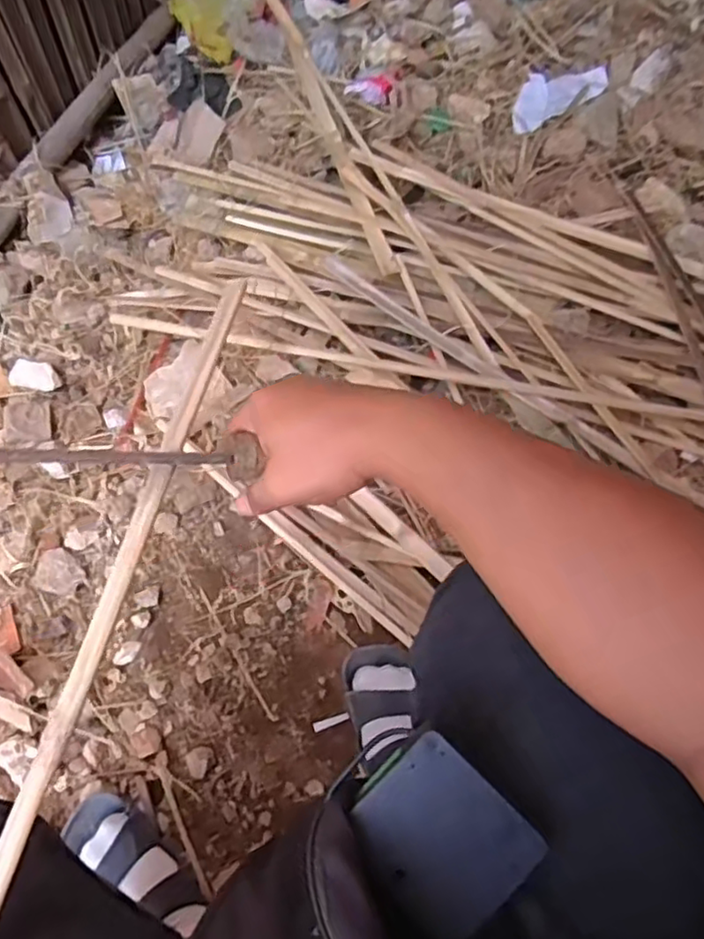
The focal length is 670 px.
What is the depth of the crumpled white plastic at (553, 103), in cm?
110.8
